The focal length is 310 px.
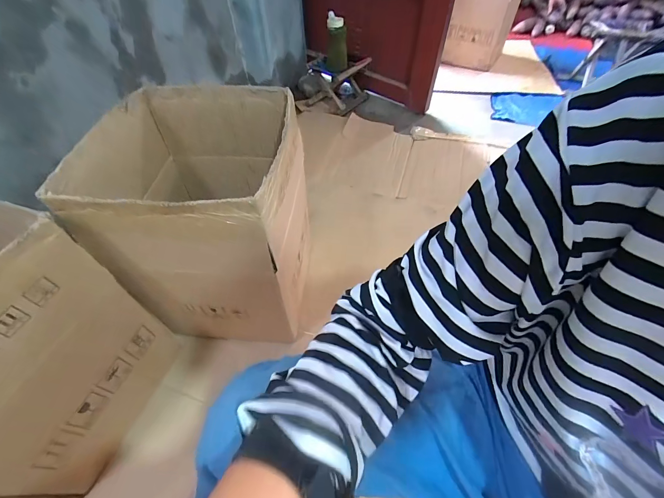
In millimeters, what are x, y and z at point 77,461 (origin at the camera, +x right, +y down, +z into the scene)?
(-448, 373, 545)

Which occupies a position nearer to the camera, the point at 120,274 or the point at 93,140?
the point at 93,140

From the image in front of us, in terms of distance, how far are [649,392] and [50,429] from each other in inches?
28.66

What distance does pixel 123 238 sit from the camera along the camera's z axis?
1.525 feet

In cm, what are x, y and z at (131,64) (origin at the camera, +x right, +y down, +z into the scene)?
(-56.6, -52.0, 87.7)

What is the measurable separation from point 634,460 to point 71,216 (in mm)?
632

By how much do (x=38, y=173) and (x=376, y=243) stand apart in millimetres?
856

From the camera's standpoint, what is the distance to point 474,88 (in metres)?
1.533

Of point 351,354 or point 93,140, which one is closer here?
point 351,354

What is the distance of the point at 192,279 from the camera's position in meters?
0.546

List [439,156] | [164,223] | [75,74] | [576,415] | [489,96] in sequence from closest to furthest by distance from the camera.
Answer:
[576,415] < [164,223] < [75,74] < [439,156] < [489,96]

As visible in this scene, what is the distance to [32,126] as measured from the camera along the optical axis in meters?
0.699

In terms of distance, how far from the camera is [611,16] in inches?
70.89

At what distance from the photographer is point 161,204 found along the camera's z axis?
40.3 centimetres

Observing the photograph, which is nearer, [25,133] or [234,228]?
[234,228]

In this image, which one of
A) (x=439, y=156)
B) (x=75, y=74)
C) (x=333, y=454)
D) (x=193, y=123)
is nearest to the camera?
(x=333, y=454)

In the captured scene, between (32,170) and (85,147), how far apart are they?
1.235 ft

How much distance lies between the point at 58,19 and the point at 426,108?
1220mm

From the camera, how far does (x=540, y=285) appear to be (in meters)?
0.190

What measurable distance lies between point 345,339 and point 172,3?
1177 mm

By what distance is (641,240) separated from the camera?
6.03 inches

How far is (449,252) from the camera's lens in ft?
0.691

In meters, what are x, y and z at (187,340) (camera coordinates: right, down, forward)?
(-0.357, 0.225, 0.770)
